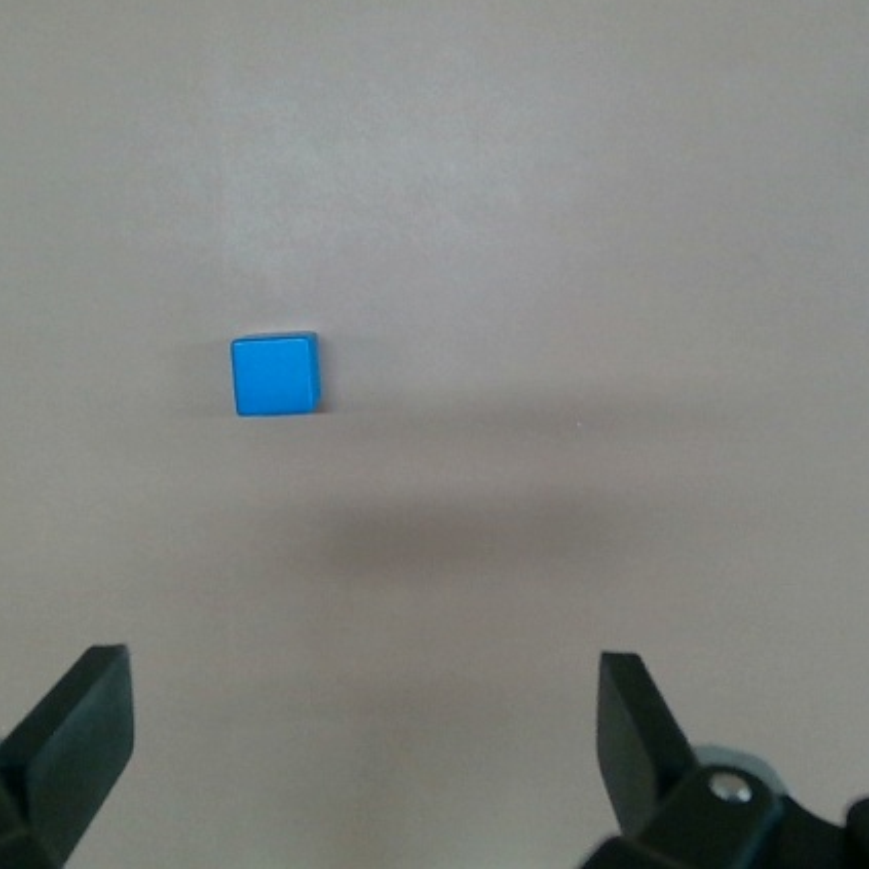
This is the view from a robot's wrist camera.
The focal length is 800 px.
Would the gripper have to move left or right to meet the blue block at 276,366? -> Easy: left.
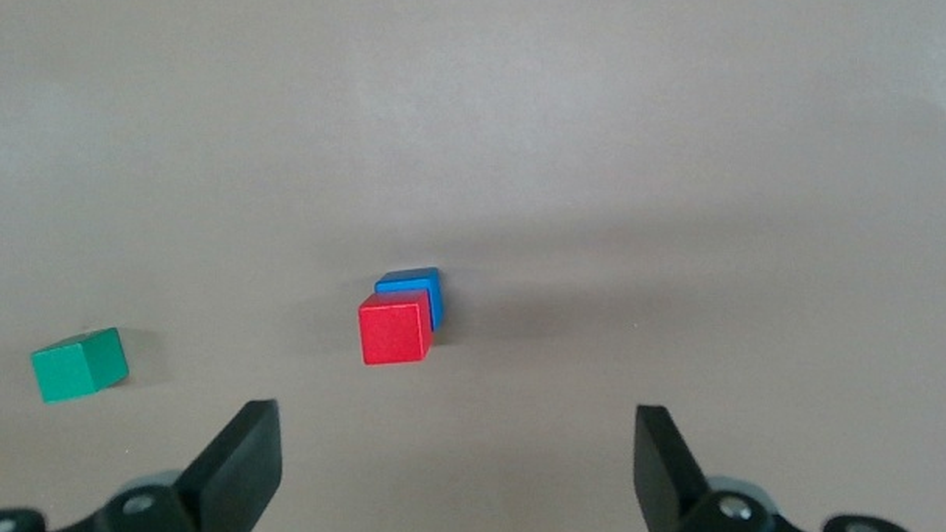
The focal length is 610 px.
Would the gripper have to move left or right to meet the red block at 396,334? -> Easy: left.
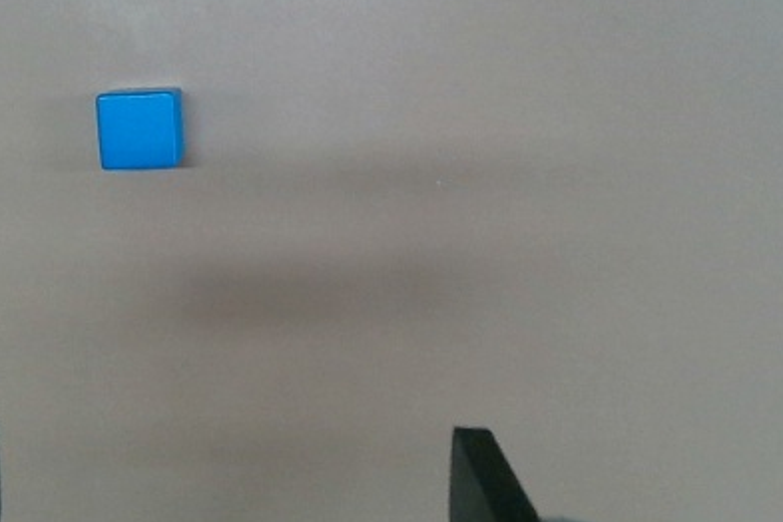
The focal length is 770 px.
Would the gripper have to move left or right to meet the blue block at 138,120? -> Easy: left.
